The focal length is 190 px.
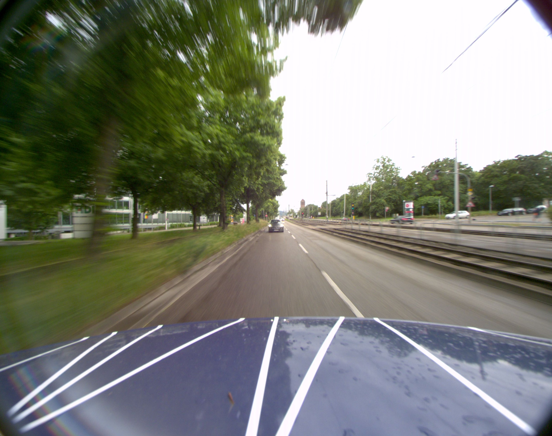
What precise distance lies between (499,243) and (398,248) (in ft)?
15.2

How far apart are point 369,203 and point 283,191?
35.1 meters

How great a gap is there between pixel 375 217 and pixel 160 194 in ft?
170

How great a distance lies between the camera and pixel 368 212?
5523 cm

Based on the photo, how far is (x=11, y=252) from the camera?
10805mm

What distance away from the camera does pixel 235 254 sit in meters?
9.03

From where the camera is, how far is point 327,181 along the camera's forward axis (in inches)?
2045

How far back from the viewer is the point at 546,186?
130ft

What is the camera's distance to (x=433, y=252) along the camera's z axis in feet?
27.0

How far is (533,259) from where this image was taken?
231 inches

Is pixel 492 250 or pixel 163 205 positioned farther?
pixel 163 205

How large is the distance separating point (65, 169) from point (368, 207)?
5628cm

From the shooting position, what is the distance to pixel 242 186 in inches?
597

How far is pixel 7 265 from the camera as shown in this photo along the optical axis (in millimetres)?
6756

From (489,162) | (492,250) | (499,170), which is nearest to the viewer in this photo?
(492,250)

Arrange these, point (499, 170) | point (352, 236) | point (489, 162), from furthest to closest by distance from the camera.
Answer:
point (489, 162), point (499, 170), point (352, 236)

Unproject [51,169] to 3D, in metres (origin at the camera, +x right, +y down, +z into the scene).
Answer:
(-10.98, -2.46, 9.44)

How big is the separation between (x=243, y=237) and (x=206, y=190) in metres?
7.83

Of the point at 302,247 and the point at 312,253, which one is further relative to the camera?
the point at 302,247

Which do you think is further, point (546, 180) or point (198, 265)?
point (546, 180)

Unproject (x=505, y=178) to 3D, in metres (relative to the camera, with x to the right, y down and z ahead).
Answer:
(51.21, -9.30, 43.38)

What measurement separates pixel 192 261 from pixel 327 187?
166 ft

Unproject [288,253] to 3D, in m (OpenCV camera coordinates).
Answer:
(0.53, 1.46, 8.67)
